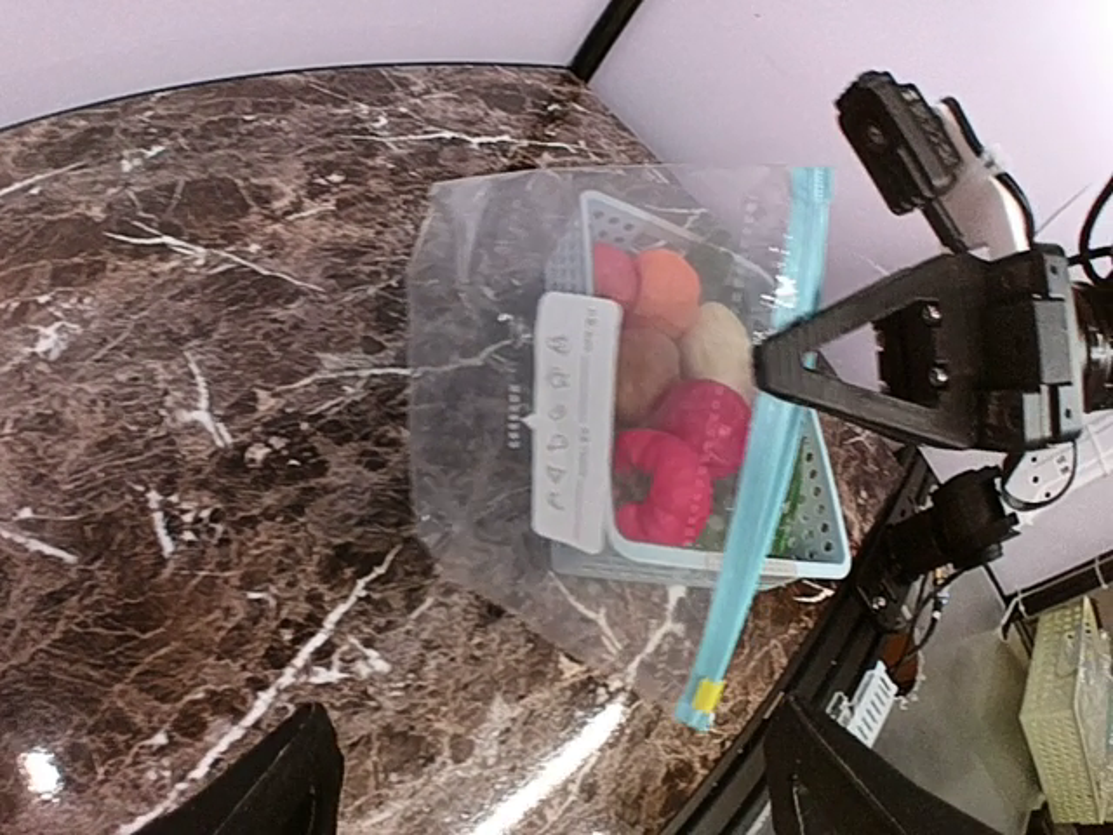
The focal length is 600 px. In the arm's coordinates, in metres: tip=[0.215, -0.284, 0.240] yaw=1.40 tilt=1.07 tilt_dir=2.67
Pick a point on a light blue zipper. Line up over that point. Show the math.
Light blue zipper: pixel (767, 470)
Where the gripper would land: (347, 744)
Gap right in the picture ≈ 0.098 m
Gap up in the picture ≈ 0.085 m
Picture right, in the arm's axes = (cos(yaw), sin(yaw)) = (cos(1.40), sin(1.40)) = (0.170, 0.985)
Picture up, in the arm's axes = (-sin(yaw), cos(yaw)) = (-0.985, 0.170)
Move = gap right × picture right + gap up × picture up = 0.098 × (0.170, 0.985) + 0.085 × (-0.985, 0.170) = (-0.067, 0.111) m
Target = tip + move = (0.215, -0.284) + (-0.067, 0.111) = (0.148, -0.173) m
Distance to move = √((-0.067)² + 0.111²) = 0.130 m
Lined up already (within 0.02 m)? 0.130 ≥ 0.02, so no
